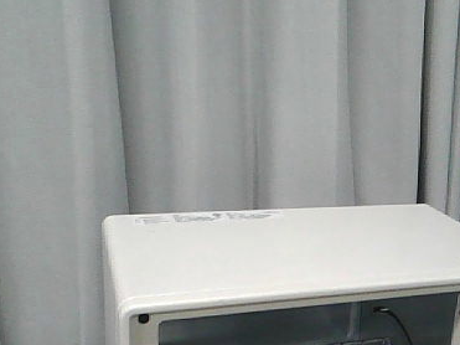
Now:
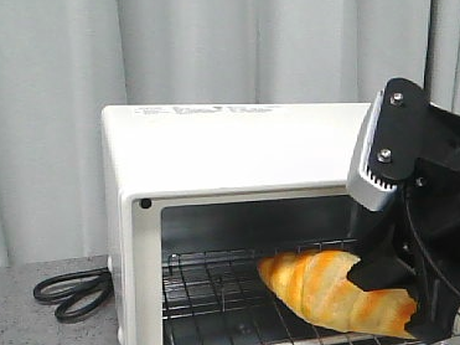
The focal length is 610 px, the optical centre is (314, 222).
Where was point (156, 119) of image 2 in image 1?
[157, 228]
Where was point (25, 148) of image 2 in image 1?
[28, 255]
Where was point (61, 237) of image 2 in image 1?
[59, 343]
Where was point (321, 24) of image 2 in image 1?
[317, 131]
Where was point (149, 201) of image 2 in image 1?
[147, 316]
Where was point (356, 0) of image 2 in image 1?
[350, 108]
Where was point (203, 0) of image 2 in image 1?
[205, 113]
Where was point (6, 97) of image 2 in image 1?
[12, 207]
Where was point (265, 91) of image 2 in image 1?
[264, 193]
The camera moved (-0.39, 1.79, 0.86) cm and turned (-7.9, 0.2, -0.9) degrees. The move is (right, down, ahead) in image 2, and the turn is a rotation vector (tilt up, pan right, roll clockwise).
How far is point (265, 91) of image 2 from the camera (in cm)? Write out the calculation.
Same point in image 1: (264, 193)
Lens distortion: small
Corrected for the turn = (264, 193) rotated by (7.9, -0.2, 0.9) degrees = (262, 107)
Disparity in y = 107 - 91 = 16 px
Pixels from centre = 107 - 222 = -115 px
Depth = (focal length * move down - pixels from centre * move ahead) / disparity = (610 * 1.79 - (-115) * 0.86) / 16 = (1091.9 - (-98.9)) / 16 = 1190.8 / 16 = 74.4 cm
